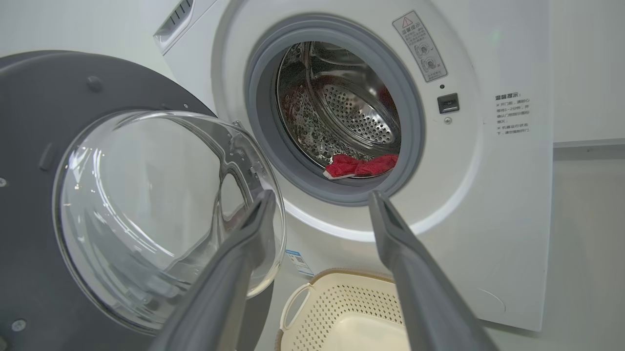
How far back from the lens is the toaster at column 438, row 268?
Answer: This image doesn't seem to have a toaster in it.
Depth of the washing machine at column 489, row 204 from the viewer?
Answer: ~305 mm
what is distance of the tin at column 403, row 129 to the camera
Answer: I can't find the tin in this picture.
